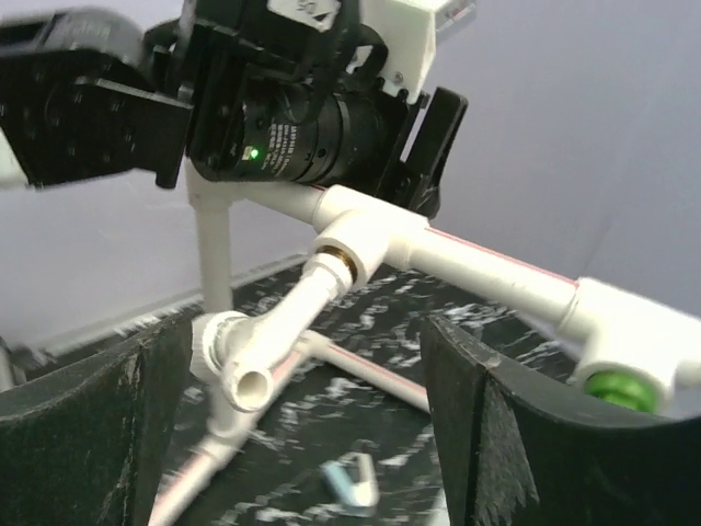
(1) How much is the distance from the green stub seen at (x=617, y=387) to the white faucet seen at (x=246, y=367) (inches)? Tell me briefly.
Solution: About 6.2 in, straight-line.
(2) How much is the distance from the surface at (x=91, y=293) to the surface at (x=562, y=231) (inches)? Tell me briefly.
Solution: About 28.5 in, straight-line.
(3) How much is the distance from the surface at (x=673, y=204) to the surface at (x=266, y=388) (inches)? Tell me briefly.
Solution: About 23.8 in, straight-line.
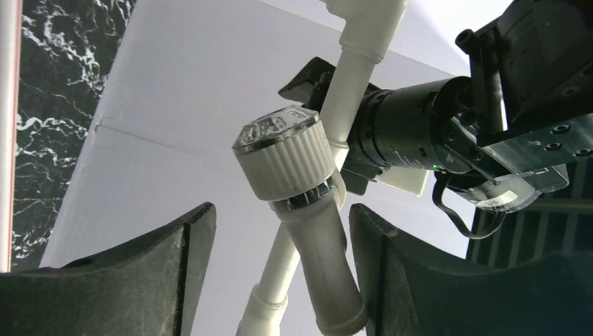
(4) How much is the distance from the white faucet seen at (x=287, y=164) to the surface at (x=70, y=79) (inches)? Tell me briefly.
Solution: About 22.9 in, straight-line.
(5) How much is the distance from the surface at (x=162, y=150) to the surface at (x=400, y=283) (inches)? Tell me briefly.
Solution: About 27.1 in, straight-line.
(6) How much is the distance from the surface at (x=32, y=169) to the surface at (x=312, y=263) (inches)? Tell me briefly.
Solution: About 22.5 in, straight-line.
